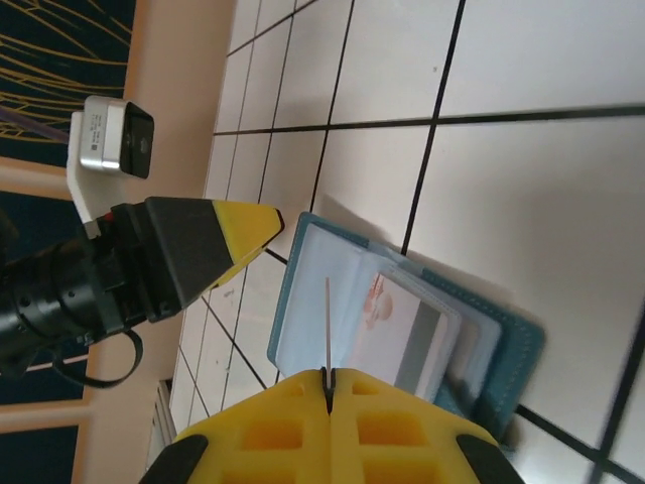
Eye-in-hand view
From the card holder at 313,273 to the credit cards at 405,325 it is 9 centimeters.
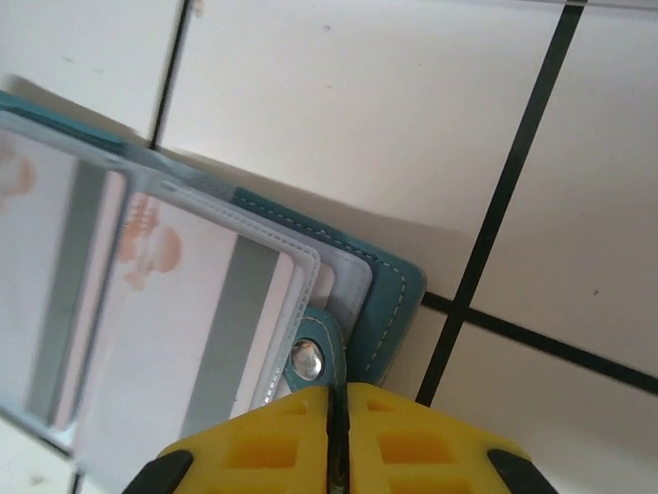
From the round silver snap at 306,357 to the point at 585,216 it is 7 centimeters.
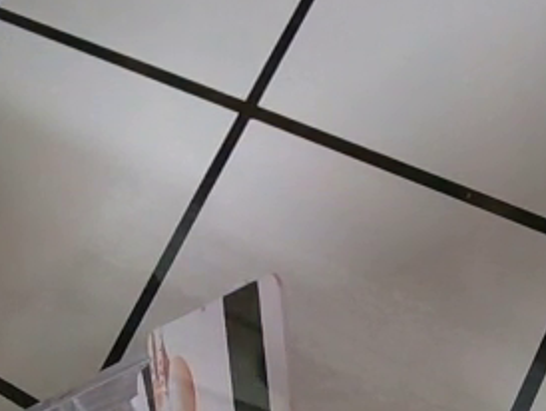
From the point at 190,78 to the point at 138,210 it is 4 centimeters.
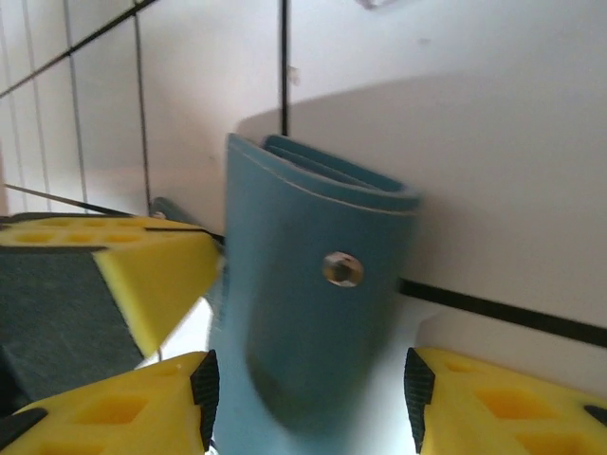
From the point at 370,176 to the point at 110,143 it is 18 centimeters.
